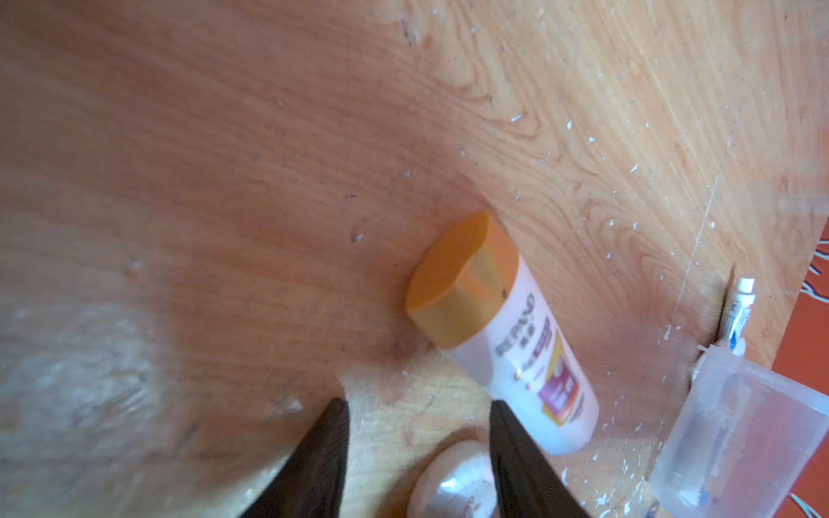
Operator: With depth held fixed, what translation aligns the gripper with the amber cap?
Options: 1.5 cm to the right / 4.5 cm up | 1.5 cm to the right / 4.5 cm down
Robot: 1.5 cm to the right / 4.5 cm up
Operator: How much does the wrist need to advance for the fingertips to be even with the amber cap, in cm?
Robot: 0.6 cm
